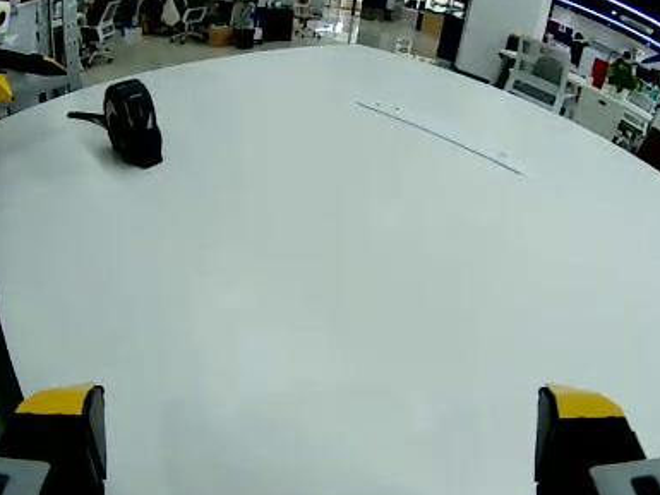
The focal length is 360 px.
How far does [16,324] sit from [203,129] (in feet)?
1.14

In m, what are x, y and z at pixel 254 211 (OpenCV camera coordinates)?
(-0.069, -0.033, 0.326)

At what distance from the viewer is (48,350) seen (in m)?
0.18

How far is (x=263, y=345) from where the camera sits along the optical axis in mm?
222

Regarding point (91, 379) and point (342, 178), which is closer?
point (91, 379)

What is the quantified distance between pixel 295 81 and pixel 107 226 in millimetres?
521

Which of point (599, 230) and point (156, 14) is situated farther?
point (156, 14)

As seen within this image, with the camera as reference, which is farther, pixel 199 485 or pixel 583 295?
pixel 583 295

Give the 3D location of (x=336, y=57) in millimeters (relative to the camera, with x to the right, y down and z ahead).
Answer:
(25, -531, 920)

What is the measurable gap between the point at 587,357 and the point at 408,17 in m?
6.51

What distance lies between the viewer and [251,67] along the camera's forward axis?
0.73 m

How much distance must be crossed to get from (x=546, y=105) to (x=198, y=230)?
289.8 centimetres

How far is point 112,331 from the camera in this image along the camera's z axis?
20.5cm

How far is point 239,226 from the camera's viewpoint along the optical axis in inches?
12.06

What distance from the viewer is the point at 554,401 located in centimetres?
8.9

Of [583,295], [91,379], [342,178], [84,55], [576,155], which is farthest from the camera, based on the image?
[84,55]

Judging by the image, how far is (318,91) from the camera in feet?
2.07

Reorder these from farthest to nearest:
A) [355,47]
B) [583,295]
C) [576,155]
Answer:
[355,47] > [576,155] > [583,295]

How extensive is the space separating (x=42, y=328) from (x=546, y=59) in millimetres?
3182

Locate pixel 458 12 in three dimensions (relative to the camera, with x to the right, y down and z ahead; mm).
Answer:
(2132, -3697, 4676)

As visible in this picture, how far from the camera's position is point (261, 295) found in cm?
25.2

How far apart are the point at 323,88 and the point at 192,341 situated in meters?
0.58

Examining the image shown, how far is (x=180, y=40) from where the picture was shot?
400.2cm
